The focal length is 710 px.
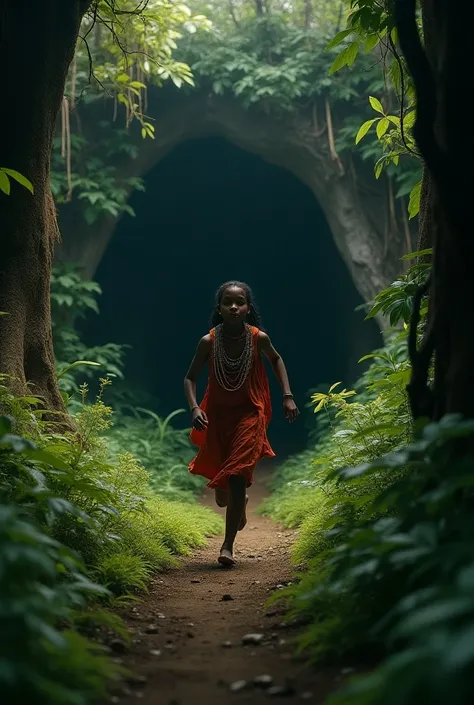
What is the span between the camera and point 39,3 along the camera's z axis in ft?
17.6

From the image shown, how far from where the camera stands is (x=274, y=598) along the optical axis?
3.28 metres

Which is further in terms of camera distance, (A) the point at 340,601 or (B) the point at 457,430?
(A) the point at 340,601

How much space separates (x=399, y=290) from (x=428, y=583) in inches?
83.4

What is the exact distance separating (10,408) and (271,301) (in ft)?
59.3

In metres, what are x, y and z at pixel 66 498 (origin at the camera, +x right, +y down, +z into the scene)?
(-0.93, 0.80, 3.88)

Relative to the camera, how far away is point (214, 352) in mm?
5562

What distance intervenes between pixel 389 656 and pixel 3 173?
3.02m

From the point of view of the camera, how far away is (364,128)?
469 cm

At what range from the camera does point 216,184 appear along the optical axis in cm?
2016

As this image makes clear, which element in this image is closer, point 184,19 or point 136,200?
point 184,19

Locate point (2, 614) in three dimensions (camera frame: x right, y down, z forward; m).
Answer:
(-0.61, 0.68, 1.84)

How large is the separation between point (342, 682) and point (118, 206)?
10.9 metres

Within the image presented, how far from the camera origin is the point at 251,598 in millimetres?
4004

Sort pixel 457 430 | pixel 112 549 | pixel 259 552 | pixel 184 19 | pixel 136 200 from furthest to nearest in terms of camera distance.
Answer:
pixel 136 200 > pixel 184 19 > pixel 259 552 > pixel 112 549 > pixel 457 430

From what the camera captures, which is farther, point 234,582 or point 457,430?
point 234,582

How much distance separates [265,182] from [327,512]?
51.6ft

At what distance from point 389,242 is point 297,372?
9339mm

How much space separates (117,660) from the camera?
2670 mm

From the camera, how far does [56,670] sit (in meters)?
2.08

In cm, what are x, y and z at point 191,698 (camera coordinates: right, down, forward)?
(-15, 117, 239)

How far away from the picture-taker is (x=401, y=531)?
2547 mm

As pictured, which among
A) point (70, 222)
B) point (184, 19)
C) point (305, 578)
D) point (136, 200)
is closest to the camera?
point (305, 578)
